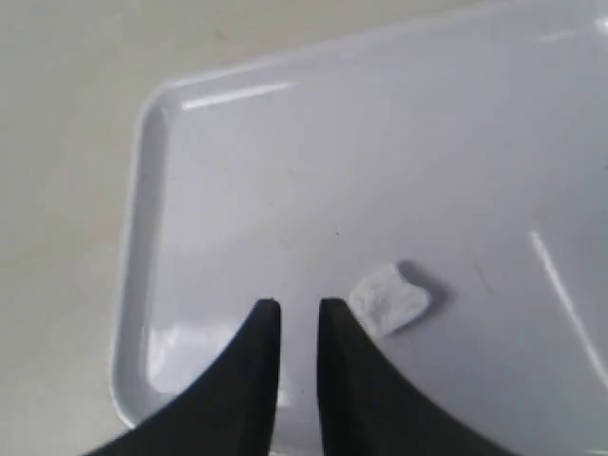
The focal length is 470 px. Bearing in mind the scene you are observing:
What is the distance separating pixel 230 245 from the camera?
250 mm

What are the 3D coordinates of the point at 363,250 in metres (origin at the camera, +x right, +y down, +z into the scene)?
(0.028, 0.019, 0.216)

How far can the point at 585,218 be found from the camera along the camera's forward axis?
18.0cm

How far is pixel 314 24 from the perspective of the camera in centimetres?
25.9

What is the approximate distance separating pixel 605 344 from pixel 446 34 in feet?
0.474

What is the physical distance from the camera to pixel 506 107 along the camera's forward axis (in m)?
0.201

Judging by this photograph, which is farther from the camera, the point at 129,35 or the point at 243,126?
the point at 129,35

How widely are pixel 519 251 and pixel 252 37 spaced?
0.620 ft

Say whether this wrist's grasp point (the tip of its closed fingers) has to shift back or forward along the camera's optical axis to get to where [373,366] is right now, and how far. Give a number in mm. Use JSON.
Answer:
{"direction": "back", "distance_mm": 35}

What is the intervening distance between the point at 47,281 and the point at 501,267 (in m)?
0.276

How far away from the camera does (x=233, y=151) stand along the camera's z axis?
0.263 metres

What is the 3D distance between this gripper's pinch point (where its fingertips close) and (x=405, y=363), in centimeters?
9.4

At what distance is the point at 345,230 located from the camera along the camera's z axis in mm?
222

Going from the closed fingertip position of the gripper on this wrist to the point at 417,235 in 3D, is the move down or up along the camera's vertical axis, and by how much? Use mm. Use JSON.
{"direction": "up", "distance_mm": 20}

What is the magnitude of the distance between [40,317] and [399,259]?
0.781 feet

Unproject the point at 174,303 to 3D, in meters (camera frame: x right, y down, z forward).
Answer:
(-0.070, 0.052, 0.258)

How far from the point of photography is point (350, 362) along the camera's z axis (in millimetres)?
86

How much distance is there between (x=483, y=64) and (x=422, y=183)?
0.059 metres

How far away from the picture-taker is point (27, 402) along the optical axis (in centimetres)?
29.2

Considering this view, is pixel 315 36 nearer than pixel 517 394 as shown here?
No

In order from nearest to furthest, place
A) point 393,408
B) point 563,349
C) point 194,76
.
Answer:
point 393,408
point 563,349
point 194,76

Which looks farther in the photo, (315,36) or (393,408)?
(315,36)

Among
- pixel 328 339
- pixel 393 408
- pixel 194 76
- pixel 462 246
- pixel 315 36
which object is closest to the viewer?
pixel 393 408

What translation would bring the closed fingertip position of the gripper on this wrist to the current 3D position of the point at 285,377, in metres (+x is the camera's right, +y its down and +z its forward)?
(-0.007, 0.047, 0.099)

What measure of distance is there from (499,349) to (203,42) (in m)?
0.239

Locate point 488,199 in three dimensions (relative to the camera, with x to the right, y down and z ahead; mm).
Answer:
(78, -4, 196)

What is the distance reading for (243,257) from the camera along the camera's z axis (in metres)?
0.244
